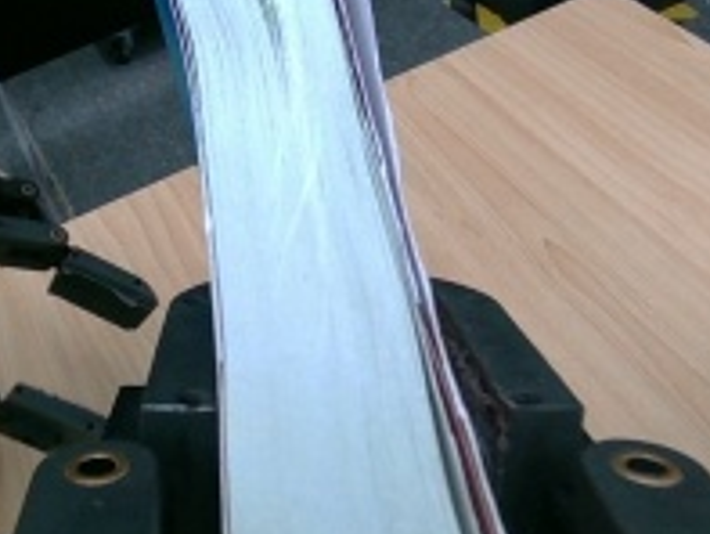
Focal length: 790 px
**Question:** distance from camera to the spot at pixel <481, 92> (centimeters)?
**Answer:** 49.1

**Question:** Please report the distance between the lens and the spot at pixel <109, 5>. Measure in centimeters.
**Answer:** 145.6

**Question:** What distance separates the spot at pixel <5, 322> from the camera (centimeters)?
**Answer:** 39.6

**Question:** What's the camera depth reading for the spot at pixel <109, 225> (centimeters)?
**Answer:** 43.7

**Question:** Is the spot at pixel <95, 236> or the spot at pixel <91, 297> the nearer one?
**Answer:** spot at pixel <91, 297>

**Question:** please estimate depth for the spot at pixel <628, 196>
Measure in centimeters.
**Answer:** 42.8

